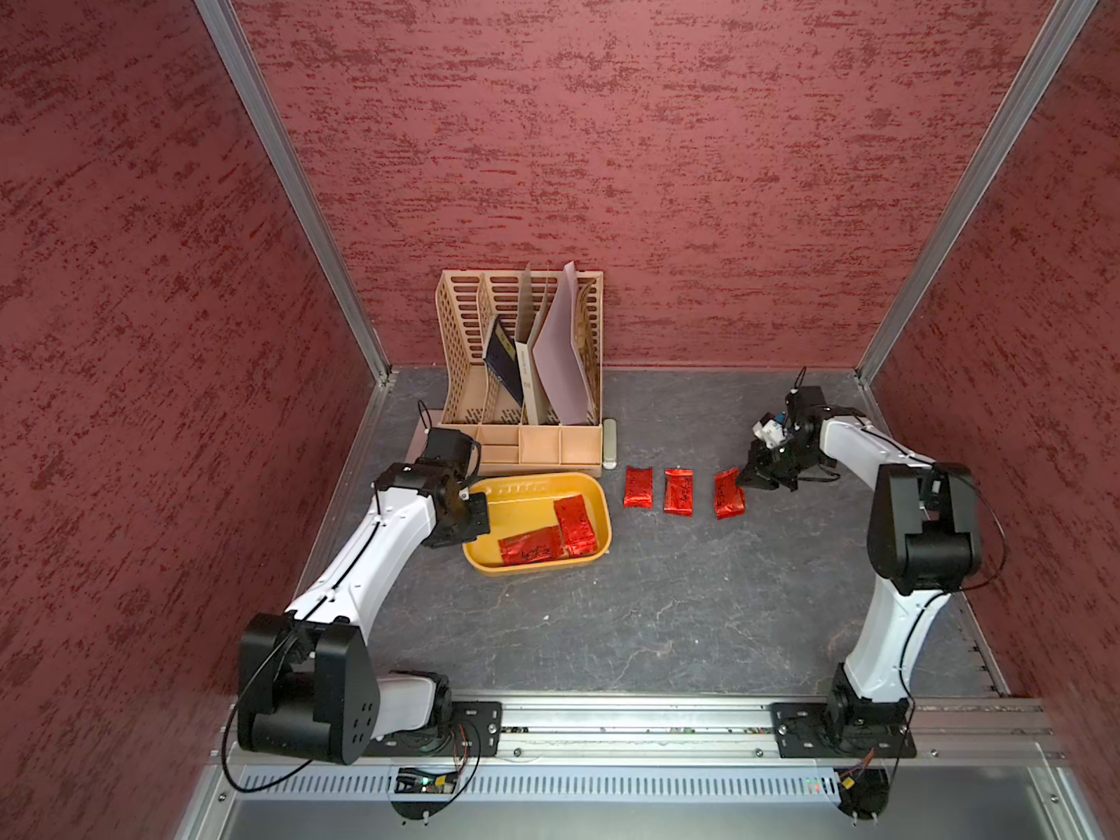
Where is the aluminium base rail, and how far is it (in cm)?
(643, 768), 73.6 cm
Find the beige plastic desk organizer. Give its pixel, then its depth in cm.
(523, 349), 85.5 cm
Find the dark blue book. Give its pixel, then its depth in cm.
(501, 354), 101.5 cm
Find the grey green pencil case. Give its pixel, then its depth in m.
(609, 457), 1.036 m
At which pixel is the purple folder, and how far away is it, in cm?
(558, 353), 96.5 cm
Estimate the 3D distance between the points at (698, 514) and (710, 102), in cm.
71.2
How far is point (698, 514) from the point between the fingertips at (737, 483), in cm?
9.7
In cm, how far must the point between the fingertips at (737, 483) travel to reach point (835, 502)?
20.9
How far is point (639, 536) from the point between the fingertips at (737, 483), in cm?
21.6
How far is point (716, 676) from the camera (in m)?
0.809
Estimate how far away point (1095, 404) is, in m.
0.697
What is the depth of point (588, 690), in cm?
79.2
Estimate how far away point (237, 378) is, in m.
0.779
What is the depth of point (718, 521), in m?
0.974
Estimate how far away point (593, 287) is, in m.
1.042
